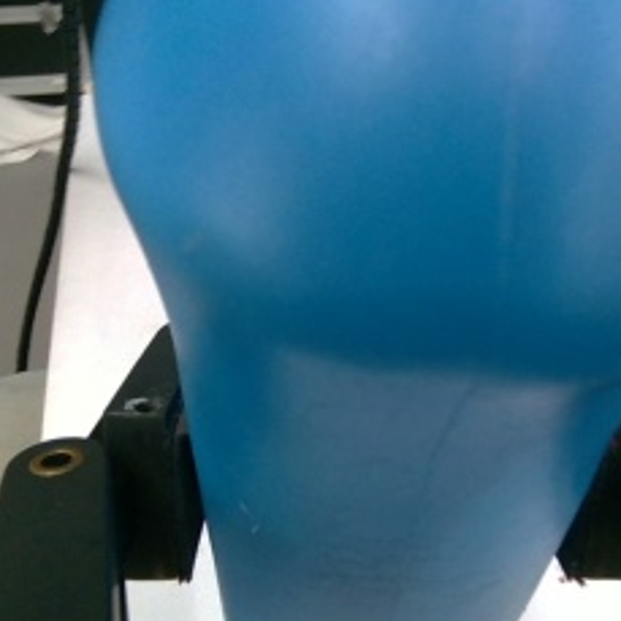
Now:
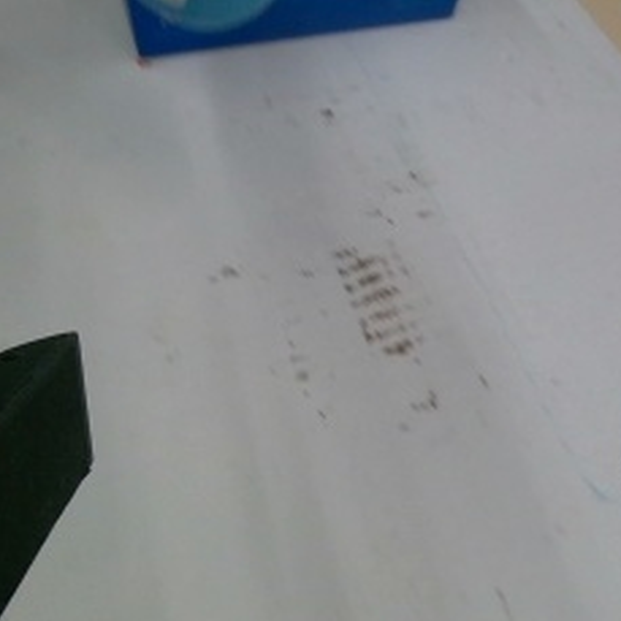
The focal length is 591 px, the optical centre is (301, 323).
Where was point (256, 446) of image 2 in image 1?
hidden
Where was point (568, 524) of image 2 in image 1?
out of view
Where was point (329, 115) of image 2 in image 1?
hidden
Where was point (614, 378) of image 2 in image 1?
out of view
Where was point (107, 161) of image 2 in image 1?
hidden
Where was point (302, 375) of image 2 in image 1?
hidden
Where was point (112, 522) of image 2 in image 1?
out of view
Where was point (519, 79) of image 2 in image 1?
out of view
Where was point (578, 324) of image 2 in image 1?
out of view
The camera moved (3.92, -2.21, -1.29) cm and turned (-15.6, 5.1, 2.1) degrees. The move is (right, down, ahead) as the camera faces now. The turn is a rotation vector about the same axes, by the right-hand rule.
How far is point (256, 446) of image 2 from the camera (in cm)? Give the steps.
Same point in image 1: hidden, so can't triangulate
Estimated depth ≈ 28.5 cm
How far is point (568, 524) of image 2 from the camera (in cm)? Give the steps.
Same point in image 1: out of view, so can't triangulate
Estimated depth ≈ 27.5 cm
